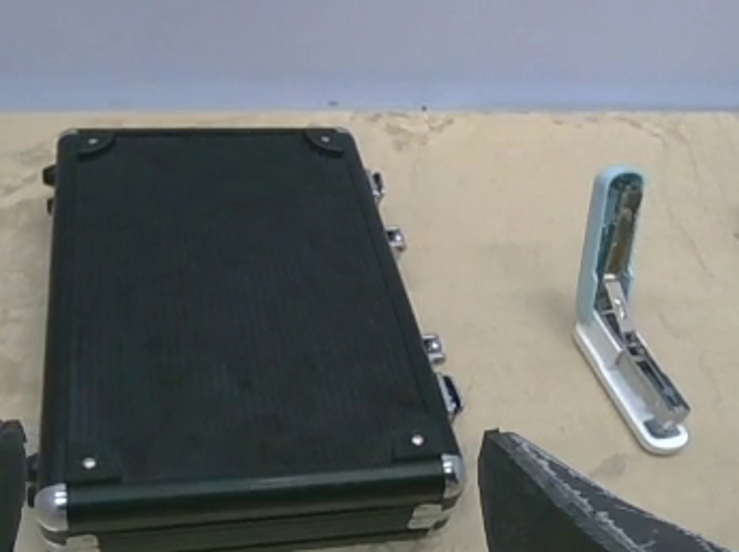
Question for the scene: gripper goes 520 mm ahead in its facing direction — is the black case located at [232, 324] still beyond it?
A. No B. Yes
A
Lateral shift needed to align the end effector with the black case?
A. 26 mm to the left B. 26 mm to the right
A
